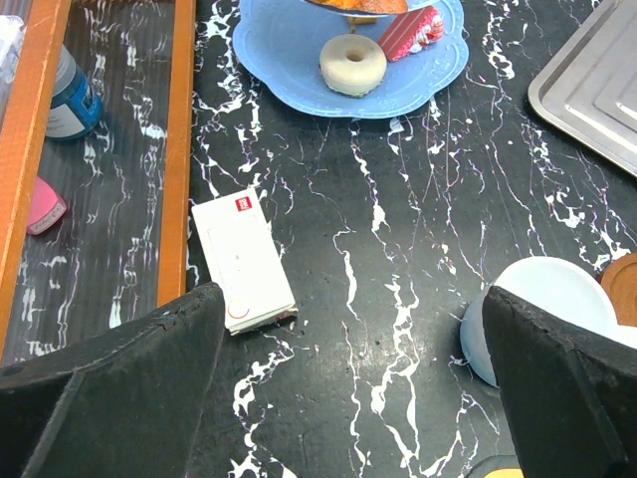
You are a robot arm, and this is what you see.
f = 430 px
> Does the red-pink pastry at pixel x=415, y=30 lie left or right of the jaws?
Right
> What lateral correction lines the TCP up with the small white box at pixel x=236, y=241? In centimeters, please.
Left 9.8 cm
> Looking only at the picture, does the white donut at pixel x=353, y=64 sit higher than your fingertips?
Yes
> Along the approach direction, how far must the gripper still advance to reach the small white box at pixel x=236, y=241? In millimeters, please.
143 mm
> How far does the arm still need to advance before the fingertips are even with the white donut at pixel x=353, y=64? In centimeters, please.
33.5 cm
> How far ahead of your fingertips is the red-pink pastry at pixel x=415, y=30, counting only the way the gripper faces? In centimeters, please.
39.1 cm
